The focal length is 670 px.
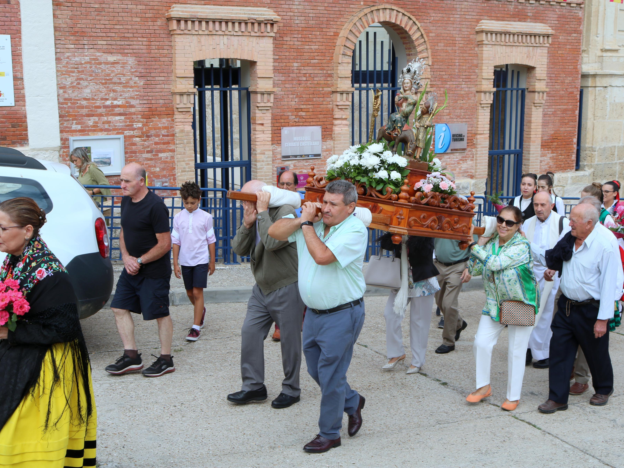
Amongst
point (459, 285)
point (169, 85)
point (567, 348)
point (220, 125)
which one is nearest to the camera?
point (567, 348)

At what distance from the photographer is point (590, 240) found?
537 centimetres

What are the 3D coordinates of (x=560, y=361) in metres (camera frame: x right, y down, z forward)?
(2.04, 1.04, 5.45)

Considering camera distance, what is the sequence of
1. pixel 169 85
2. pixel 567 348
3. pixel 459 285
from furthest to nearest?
pixel 169 85 → pixel 459 285 → pixel 567 348

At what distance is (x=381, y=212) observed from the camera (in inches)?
211

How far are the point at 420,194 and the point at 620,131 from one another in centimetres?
1544

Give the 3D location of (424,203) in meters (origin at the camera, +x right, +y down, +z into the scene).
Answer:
(0.90, -0.24, 5.31)

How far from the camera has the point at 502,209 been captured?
17.8ft

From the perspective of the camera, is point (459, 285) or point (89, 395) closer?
point (89, 395)

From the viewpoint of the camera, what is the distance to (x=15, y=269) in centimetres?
347

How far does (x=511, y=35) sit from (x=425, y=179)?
491 inches

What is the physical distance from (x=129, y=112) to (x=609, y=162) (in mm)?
13143

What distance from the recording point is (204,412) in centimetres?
524

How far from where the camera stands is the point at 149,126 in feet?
41.7

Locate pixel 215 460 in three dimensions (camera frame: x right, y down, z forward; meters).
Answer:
(-0.65, 1.52, 4.47)

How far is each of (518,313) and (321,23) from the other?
405 inches

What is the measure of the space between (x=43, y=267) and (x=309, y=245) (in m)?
1.63

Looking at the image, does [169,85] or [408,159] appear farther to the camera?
[169,85]

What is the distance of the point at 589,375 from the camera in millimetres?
6191

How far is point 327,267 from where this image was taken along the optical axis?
443 cm

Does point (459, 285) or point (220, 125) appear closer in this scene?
point (459, 285)

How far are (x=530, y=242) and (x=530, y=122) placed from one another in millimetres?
11945

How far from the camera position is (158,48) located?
1250 centimetres
